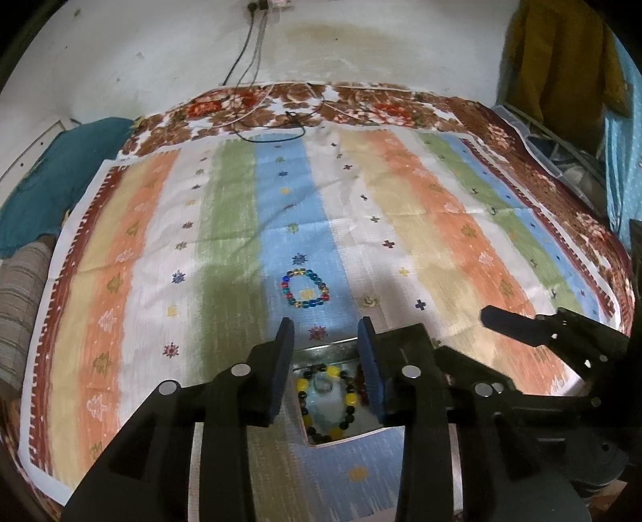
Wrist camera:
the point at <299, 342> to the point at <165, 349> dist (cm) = 17.3
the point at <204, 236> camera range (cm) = 37.1
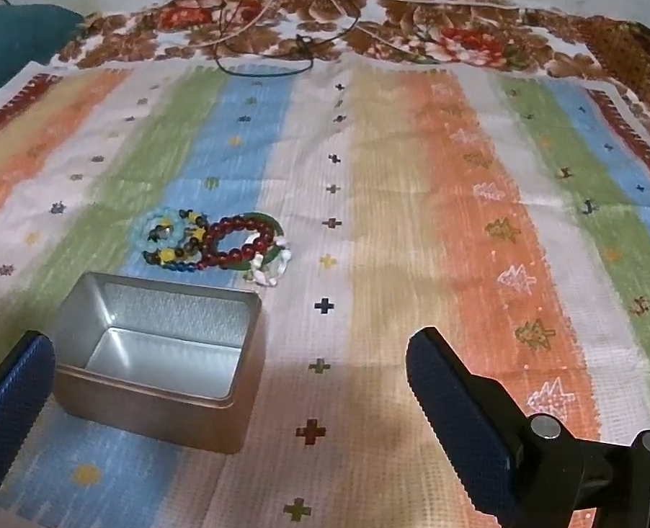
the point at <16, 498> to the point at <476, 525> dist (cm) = 30.0
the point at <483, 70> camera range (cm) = 77.2
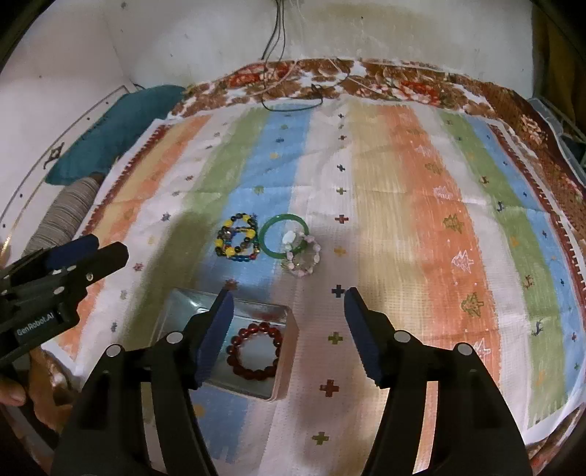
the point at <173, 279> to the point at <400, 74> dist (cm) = 92.1
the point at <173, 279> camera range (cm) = 30.5
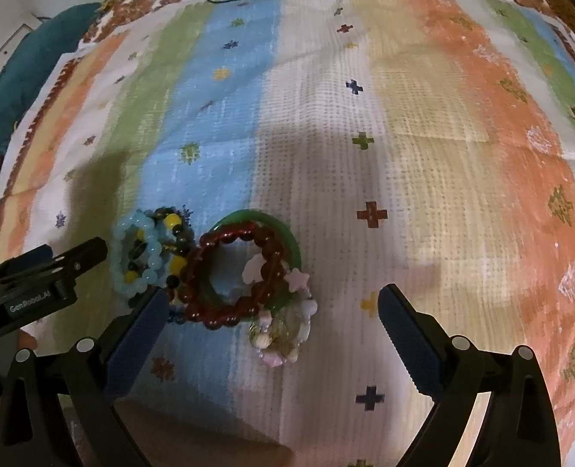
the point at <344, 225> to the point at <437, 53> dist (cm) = 23.0
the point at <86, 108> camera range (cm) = 29.1
